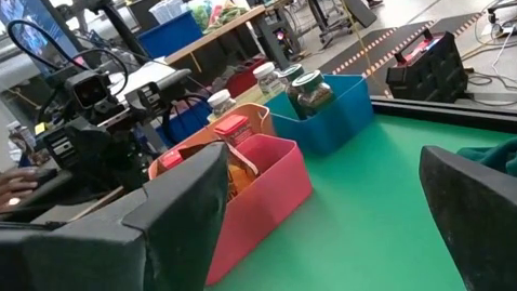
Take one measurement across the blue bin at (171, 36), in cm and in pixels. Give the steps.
Physical size ≈ 19.9 cm
Opposite edges: (164, 24), (177, 50)
Apparent size = √((177 - 164)² + (50 - 24)²) = 29 px
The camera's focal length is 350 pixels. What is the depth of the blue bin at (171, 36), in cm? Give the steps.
Distance from the camera = focal length · physical size / apparent size = 350 · 19.9 / 29 = 240.2 cm
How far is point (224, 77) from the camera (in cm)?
291.9
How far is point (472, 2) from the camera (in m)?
3.484
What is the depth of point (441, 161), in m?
0.095
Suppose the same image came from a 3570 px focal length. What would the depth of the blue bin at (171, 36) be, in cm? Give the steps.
Distance from the camera = focal length · physical size / apparent size = 3570 · 19.9 / 29 = 2449.8 cm
